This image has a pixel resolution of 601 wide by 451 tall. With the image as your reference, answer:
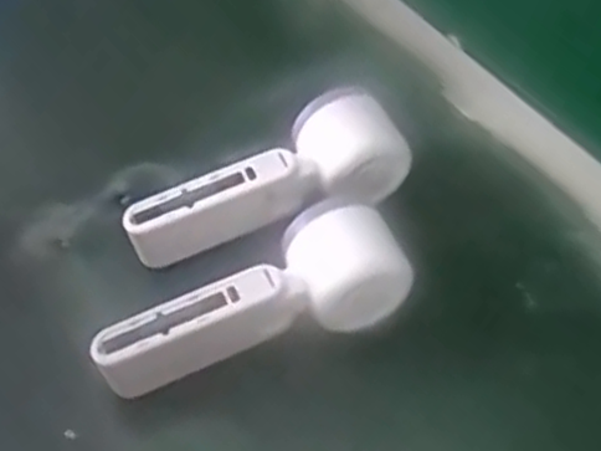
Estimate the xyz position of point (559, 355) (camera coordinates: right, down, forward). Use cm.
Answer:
(13.6, 6.9, 47.1)

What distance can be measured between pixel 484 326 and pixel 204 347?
15.0 cm

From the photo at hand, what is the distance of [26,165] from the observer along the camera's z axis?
96.4 centimetres

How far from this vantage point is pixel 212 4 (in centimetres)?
92.5

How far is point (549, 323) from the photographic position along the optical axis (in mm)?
480

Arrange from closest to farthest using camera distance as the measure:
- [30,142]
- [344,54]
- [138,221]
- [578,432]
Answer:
1. [578,432]
2. [138,221]
3. [344,54]
4. [30,142]

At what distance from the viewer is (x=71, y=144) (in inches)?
38.19

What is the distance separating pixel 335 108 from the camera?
0.518 m

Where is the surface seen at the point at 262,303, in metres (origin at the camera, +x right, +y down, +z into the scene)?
(-0.019, 0.040, 0.457)

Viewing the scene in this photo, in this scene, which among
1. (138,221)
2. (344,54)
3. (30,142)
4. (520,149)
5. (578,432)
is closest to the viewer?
(578,432)

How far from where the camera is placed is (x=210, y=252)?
1.727 feet

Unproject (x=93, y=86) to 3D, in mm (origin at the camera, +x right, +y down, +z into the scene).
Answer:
(-208, -140, 914)

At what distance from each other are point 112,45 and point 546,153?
1.601 feet

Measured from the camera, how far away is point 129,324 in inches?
17.97

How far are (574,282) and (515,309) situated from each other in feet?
0.120

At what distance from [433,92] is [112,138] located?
49.9 centimetres

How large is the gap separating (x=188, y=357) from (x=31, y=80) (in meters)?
0.478

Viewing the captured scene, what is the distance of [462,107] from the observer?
1.894ft

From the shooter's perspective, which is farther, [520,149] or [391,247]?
[520,149]

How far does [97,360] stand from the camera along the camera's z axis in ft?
1.464

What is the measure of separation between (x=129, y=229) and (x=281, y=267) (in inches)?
3.51

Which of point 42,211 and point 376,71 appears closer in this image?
point 42,211

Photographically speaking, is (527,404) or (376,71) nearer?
(527,404)
